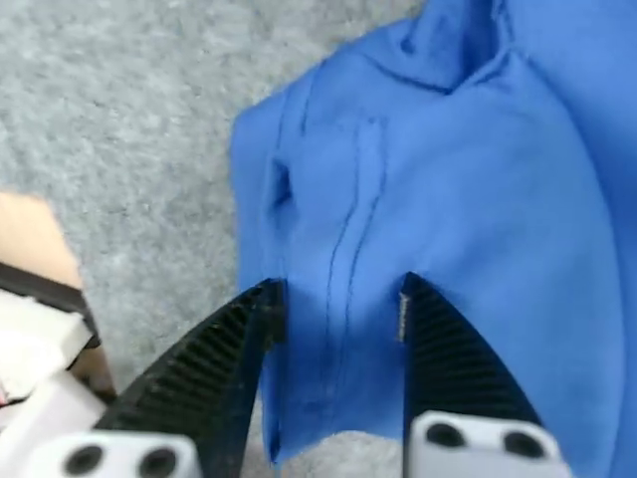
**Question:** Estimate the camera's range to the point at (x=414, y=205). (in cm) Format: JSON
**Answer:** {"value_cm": 11.0}

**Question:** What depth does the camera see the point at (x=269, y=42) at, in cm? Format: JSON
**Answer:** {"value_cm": 9.9}

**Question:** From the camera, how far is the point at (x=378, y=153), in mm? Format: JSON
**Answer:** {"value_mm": 107}

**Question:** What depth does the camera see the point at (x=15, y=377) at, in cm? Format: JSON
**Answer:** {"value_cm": 14.4}

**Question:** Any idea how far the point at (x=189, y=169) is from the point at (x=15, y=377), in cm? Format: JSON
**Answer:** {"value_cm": 9.4}

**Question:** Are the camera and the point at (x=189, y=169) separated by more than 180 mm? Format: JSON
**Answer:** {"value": false}

